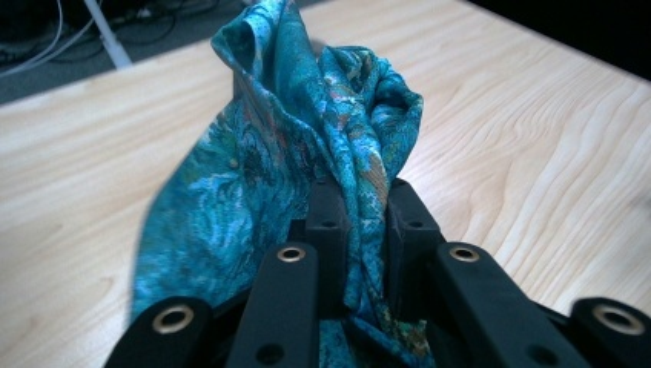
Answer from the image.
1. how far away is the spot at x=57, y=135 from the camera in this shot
29.0 centimeters.
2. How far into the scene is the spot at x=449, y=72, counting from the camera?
35.5 centimeters.
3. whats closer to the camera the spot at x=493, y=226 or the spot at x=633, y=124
The spot at x=493, y=226.
